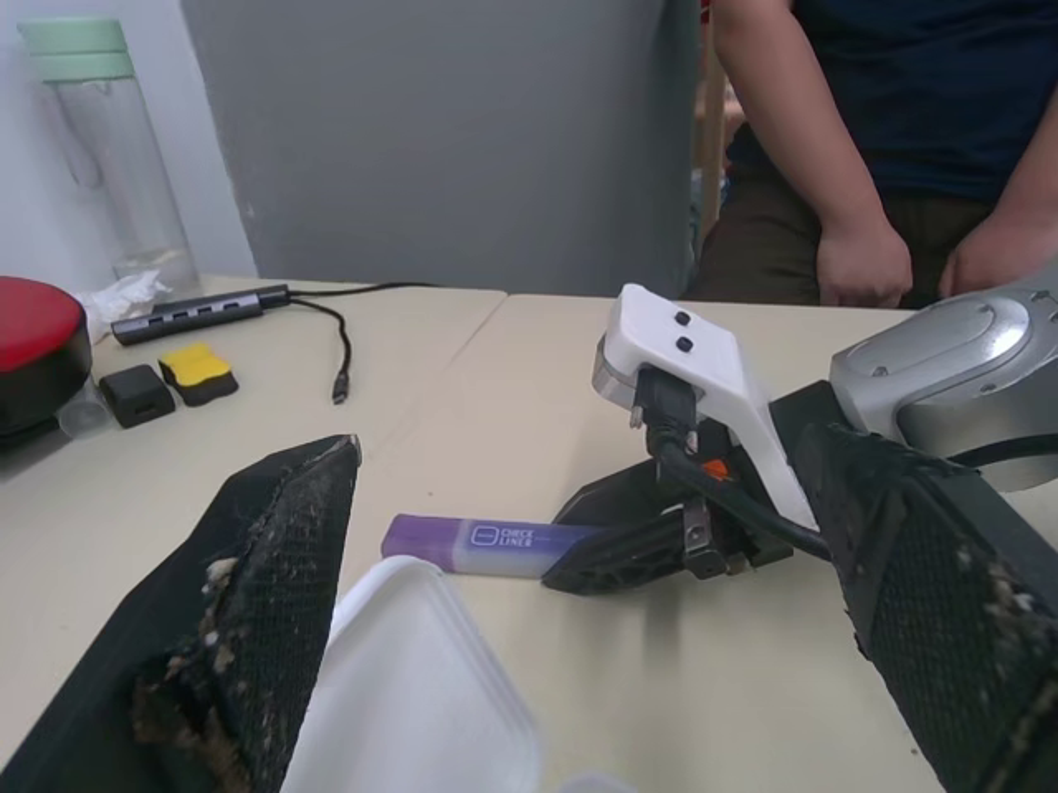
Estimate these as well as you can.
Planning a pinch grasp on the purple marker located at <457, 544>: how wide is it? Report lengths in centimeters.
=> 2.4 cm
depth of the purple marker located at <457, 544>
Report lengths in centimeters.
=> 29.1 cm
